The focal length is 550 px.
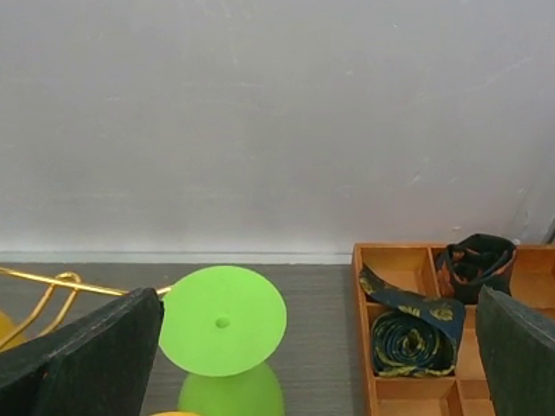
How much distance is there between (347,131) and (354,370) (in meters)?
0.25

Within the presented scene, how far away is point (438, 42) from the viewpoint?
487 mm

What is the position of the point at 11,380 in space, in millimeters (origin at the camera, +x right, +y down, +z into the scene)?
(-41, 27, 86)

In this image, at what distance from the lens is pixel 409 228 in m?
0.67

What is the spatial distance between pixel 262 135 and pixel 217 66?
8.8cm

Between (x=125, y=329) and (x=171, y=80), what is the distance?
0.43 meters

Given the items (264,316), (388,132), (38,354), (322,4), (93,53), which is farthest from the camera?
(388,132)

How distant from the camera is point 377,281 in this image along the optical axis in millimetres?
603

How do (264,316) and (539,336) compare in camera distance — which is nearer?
(539,336)

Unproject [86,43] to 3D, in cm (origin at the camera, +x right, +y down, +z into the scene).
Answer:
(-16.6, -14.4, 50.1)

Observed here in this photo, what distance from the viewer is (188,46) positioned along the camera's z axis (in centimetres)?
49.9

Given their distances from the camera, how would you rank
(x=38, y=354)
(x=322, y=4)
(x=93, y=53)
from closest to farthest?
1. (x=38, y=354)
2. (x=322, y=4)
3. (x=93, y=53)

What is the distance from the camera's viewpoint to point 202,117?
1.819ft

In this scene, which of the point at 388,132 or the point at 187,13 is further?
the point at 388,132

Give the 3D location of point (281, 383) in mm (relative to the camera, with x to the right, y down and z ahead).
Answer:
(5, 183, 563)

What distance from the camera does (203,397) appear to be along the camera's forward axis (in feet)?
1.14

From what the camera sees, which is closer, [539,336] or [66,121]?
[539,336]

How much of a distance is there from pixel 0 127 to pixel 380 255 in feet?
1.39

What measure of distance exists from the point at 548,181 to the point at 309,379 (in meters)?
0.35

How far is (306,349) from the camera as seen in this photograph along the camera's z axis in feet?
1.94

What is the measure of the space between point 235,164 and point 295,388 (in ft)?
0.80

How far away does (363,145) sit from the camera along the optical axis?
57.4 centimetres

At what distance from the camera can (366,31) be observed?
482mm
